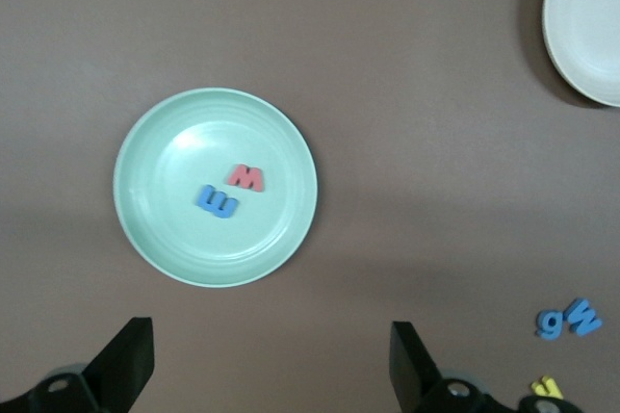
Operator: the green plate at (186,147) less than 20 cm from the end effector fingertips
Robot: No
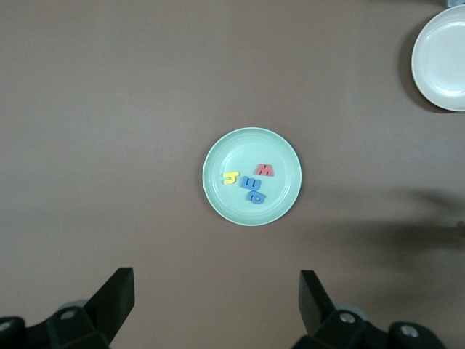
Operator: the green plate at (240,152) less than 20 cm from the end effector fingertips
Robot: No
